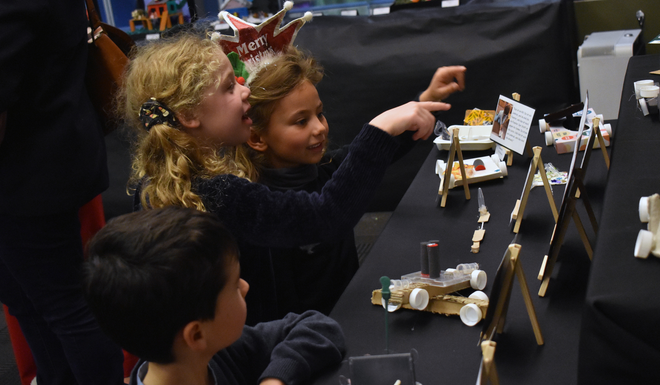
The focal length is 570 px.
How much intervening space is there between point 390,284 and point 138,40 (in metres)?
3.17

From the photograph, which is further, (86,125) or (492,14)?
(492,14)

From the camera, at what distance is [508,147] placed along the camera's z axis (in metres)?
1.73

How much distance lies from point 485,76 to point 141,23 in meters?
2.59

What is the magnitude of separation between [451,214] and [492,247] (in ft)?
0.81

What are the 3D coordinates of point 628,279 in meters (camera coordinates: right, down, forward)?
(0.40, 0.12, 0.77)

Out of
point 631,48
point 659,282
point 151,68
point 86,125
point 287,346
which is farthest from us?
point 631,48

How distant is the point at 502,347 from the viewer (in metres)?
1.03

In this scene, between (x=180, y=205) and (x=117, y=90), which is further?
(x=117, y=90)

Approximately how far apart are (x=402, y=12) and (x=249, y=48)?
2.06 metres

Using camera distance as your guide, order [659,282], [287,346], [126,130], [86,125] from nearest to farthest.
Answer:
1. [659,282]
2. [287,346]
3. [86,125]
4. [126,130]

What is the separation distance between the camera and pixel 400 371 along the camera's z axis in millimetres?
885

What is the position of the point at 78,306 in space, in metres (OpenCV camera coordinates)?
(-0.76, 0.34, 1.73)

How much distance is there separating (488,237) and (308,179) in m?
0.51

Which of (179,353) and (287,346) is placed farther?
(287,346)

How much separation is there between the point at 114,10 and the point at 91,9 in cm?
296

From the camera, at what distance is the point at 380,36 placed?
3381 mm

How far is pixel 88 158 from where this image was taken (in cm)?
163

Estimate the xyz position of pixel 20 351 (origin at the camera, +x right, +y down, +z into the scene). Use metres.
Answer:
(-1.14, 0.59, 2.12)

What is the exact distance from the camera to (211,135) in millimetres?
1300

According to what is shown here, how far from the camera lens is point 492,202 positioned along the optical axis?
1.67 meters

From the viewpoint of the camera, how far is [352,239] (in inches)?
68.0

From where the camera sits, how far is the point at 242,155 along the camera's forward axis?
155 cm
